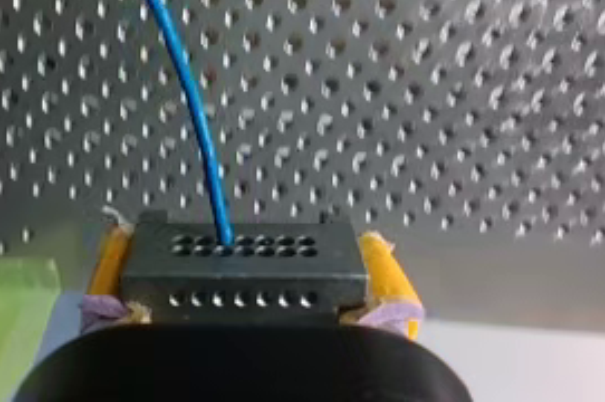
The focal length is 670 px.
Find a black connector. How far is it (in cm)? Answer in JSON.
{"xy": [242, 266], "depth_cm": 11.1}
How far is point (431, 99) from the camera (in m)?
0.325
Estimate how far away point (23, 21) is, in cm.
32.0
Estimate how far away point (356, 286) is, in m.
0.109
